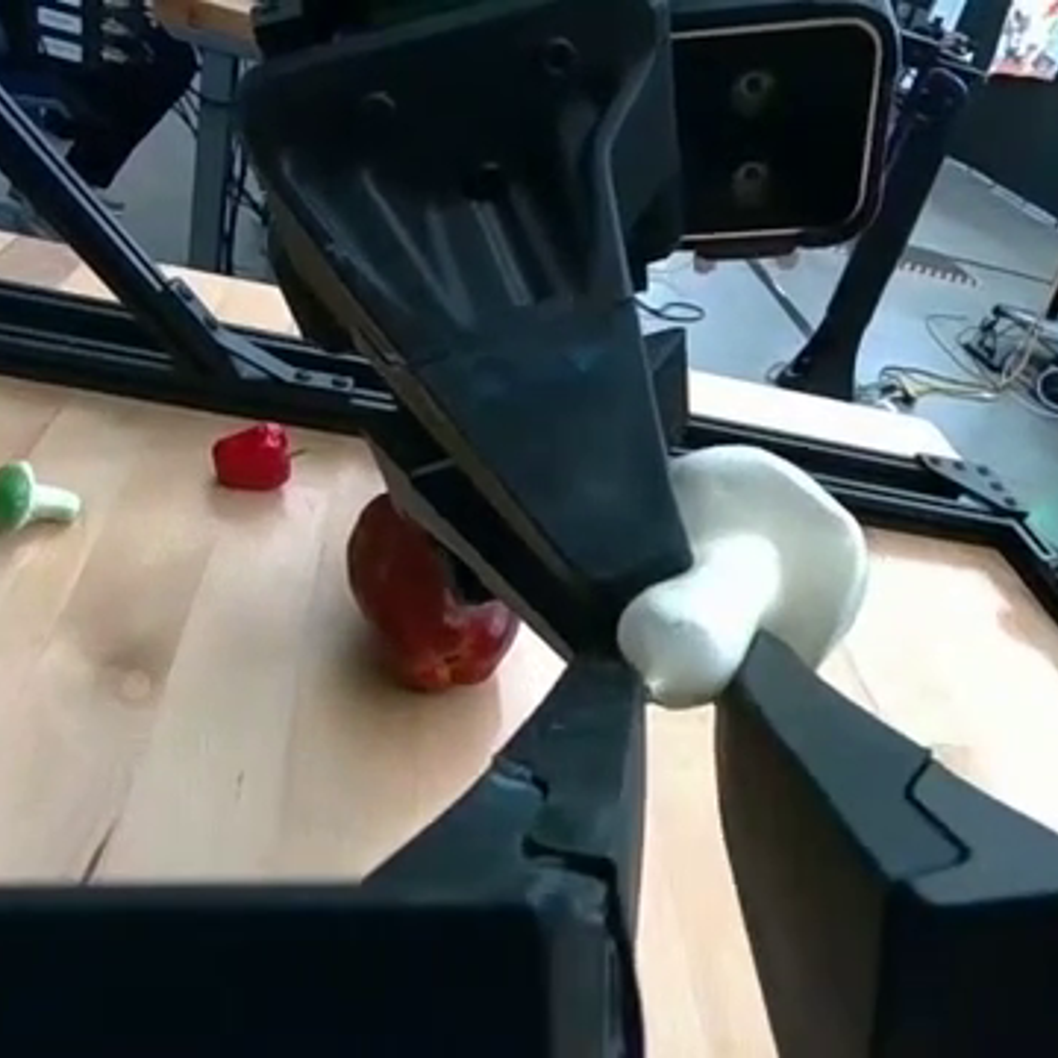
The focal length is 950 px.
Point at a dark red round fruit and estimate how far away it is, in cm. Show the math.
Location: (418, 589)
Opposite edges: (348, 546), (486, 678)
Apparent span = √((486 - 348)² + (678 - 546)²) = 191 px
Actual span ≈ 7.5 cm
Depth = focal length × actual span / apparent span = 950 × 7.5 / 191 = 37.3 cm
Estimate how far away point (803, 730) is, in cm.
8.1
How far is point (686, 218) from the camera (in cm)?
19.3
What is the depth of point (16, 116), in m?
0.43
